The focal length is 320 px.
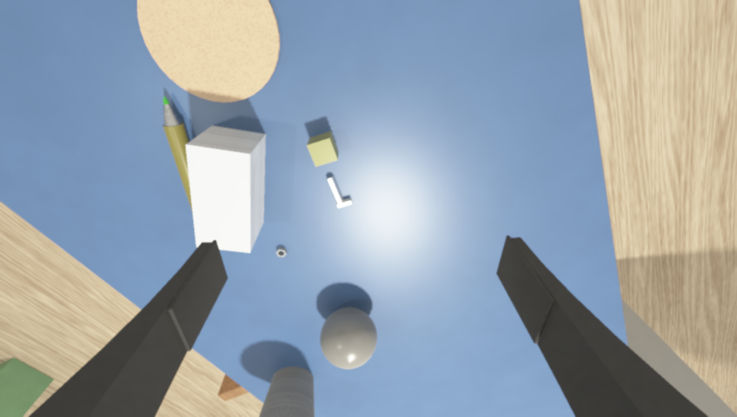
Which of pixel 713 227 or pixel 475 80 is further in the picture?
pixel 713 227

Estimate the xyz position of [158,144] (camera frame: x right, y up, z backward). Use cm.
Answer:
(-18.5, 5.6, -27.9)

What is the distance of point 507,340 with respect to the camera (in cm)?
44.0

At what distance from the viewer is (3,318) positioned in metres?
1.416

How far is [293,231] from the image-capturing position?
1.089ft

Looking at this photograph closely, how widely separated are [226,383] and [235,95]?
162.8cm

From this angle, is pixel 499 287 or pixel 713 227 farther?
pixel 713 227

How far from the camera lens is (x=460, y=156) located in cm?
29.9

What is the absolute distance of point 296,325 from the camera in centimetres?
40.4

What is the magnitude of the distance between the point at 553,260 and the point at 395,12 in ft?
1.031

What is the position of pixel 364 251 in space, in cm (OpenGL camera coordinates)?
(-0.4, -4.8, -35.0)

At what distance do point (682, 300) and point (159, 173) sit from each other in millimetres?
2233

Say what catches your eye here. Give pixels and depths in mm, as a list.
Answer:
- coaster (212, 44): 239 mm
- hex key (337, 193): 305 mm
- marker (177, 144): 265 mm
- block (227, 187): 248 mm
- ball (348, 338): 338 mm
- cube (322, 148): 267 mm

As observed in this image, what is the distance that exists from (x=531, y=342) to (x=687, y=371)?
3.199 ft

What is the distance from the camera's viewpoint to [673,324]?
1.669 metres

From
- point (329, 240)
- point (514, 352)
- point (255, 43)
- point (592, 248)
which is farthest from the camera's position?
point (514, 352)

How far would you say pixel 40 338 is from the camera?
4.891ft

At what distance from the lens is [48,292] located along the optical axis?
4.441ft
